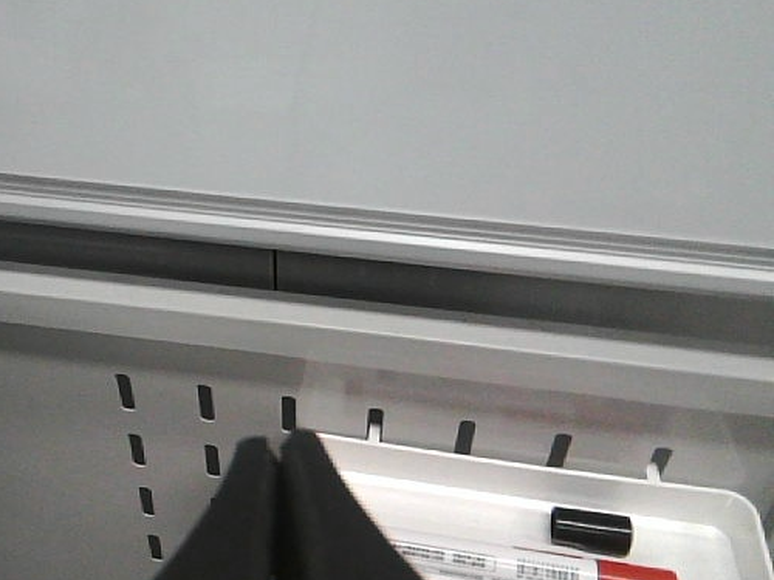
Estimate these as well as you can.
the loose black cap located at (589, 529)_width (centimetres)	1.6
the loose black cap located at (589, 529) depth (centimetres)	32.6
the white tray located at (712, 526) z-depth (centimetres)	32.3
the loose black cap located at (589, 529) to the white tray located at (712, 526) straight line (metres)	0.051
